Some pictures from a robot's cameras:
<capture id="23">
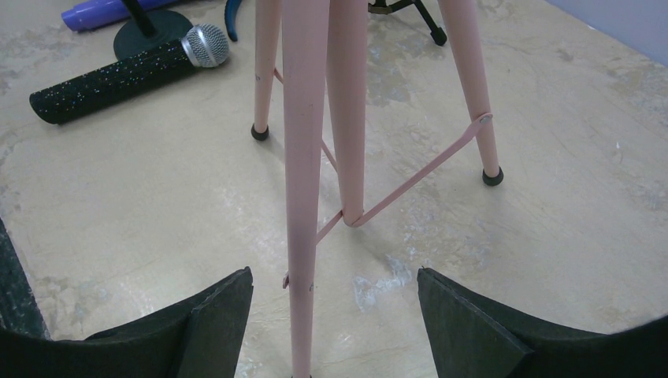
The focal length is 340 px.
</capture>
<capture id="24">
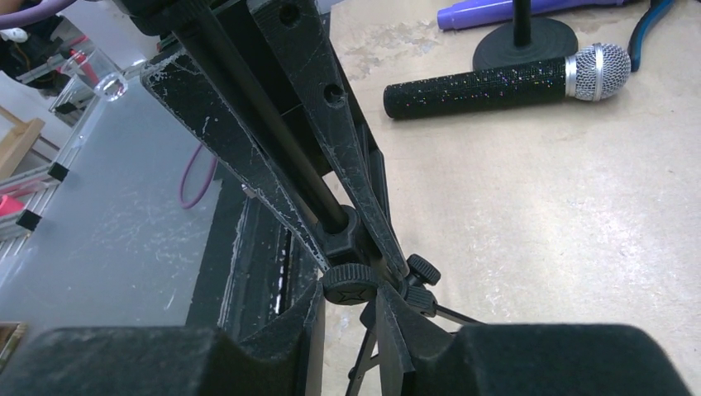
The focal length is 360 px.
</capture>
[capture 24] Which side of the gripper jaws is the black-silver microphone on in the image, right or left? Right
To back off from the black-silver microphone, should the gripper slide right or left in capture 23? Right
